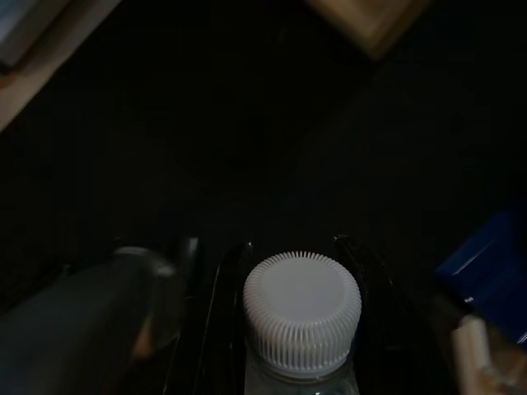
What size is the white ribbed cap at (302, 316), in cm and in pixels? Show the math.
Physical size ~ 2.7 cm
Endpoints: (302, 252), (302, 378)
Size in the image = 378 - 252 = 126 px
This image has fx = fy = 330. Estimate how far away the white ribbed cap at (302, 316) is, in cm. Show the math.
Distance = focal length * physical size / size in the image = 330 * 2.7 / 126 = 7.1 cm
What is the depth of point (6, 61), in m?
0.611
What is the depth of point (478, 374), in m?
0.569
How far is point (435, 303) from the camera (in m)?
0.628
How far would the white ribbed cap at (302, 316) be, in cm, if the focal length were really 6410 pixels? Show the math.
Distance = focal length * physical size / size in the image = 6410 * 2.7 / 126 = 137.4 cm
